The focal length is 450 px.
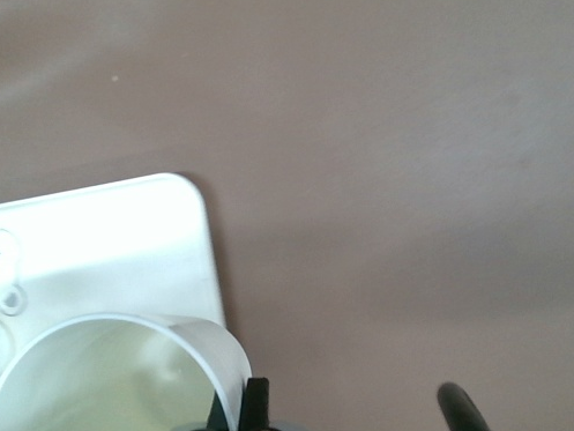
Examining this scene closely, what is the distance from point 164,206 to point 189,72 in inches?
4.43

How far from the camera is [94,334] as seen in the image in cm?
17.1

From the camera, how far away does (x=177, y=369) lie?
202mm

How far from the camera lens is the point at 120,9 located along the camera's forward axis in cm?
37.6

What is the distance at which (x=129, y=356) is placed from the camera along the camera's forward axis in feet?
0.638

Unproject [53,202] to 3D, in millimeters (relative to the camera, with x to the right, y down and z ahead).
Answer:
(-207, -11, 388)

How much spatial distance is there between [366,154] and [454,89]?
8.0 centimetres

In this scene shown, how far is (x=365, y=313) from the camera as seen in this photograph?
359 millimetres

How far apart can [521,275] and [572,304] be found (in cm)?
4.2

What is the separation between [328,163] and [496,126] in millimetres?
127

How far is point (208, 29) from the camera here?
0.367 m

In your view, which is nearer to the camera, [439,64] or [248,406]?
[248,406]

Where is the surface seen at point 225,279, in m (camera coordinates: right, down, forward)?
(-0.052, 0.054, 0.373)

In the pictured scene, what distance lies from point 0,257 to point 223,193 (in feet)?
0.724

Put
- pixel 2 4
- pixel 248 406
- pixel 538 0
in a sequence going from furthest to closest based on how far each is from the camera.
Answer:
pixel 2 4 → pixel 538 0 → pixel 248 406

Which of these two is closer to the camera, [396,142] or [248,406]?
[248,406]

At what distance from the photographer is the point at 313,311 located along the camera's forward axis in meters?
0.364

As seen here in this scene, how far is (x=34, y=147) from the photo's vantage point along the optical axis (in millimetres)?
392

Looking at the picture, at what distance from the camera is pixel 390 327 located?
1.169ft

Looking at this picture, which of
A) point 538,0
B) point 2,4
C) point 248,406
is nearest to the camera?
point 248,406

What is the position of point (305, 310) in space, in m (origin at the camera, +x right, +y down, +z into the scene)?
(0.015, 0.078, 0.365)

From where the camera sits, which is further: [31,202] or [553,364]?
[31,202]

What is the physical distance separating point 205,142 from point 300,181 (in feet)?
0.282
